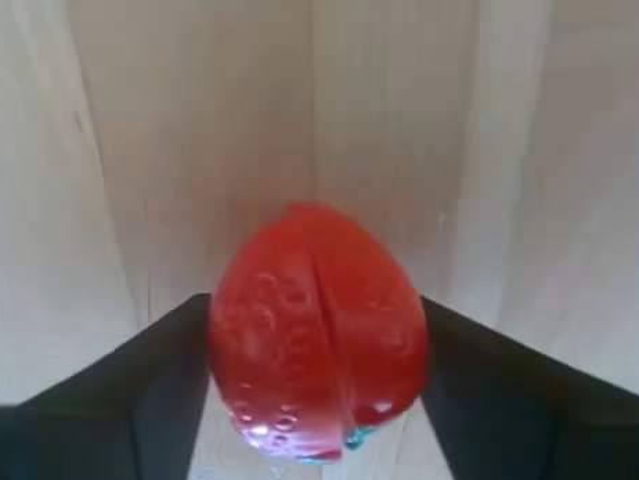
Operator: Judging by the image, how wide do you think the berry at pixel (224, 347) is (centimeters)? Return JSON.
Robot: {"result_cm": 4.0}
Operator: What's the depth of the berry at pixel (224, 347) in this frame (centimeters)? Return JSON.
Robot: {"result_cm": 7.9}
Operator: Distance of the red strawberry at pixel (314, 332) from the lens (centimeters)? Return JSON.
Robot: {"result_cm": 7.3}
